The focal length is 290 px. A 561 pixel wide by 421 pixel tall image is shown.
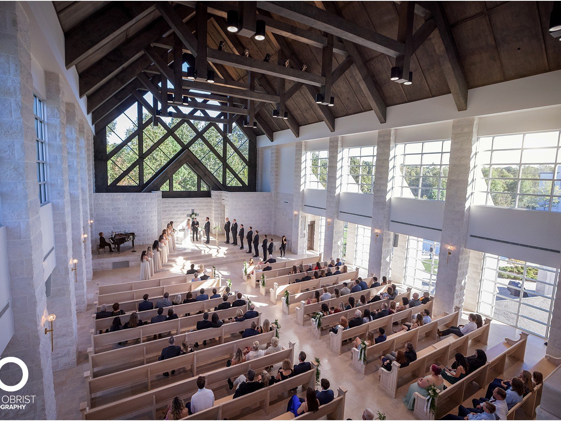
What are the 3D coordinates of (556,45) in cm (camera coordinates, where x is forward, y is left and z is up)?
(717, -666, 398)

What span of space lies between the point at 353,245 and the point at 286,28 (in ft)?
37.9

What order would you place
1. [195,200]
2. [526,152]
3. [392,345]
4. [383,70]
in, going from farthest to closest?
[195,200], [383,70], [526,152], [392,345]

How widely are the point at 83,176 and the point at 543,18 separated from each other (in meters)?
14.9

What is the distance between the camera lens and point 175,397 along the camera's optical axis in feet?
15.1

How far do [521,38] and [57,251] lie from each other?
12.8 m

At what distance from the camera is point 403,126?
11.4 m

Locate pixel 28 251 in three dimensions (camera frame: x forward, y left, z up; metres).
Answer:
(4.01, 3.58, -0.59)

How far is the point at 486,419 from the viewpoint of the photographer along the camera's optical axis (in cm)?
483

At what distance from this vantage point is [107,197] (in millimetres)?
15269

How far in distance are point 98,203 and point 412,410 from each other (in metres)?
16.0

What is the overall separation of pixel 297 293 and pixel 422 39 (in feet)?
28.8

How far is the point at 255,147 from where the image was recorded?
21.0m

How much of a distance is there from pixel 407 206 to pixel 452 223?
79.8 inches

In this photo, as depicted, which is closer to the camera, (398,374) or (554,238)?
(398,374)

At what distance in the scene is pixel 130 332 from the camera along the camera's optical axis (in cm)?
695

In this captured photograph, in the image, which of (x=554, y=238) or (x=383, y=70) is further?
(x=383, y=70)

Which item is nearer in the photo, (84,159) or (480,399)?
(480,399)

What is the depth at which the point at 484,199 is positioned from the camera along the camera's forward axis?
9.80 meters

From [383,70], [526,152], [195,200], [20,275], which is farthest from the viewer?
[195,200]

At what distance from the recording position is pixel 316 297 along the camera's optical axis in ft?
31.7

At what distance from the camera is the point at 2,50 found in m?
3.66

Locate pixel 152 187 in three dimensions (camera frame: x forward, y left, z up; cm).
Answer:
(1720, 770, 138)
